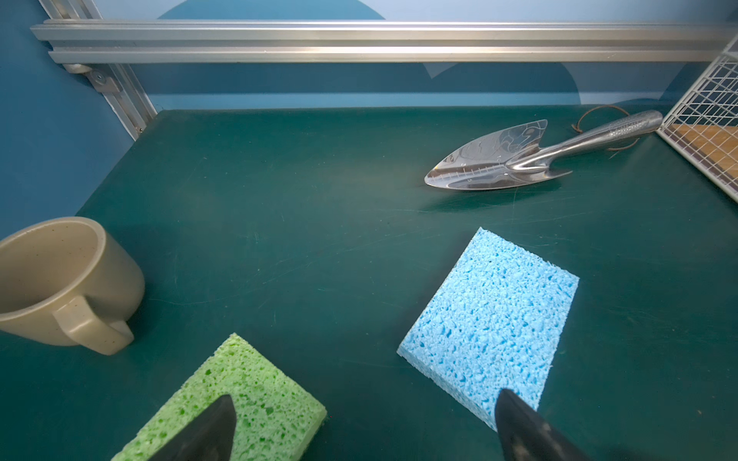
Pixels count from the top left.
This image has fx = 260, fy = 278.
What's the sideways correction so the jaws line up with the green sponge at (248, 371)? Left 62 millimeters
Robot, is the blue sponge at (491, 319) under 200 millimeters from your finger tips? Yes
Give the depth of the green sponge at (248, 371) relative to the camera. 140 millimeters
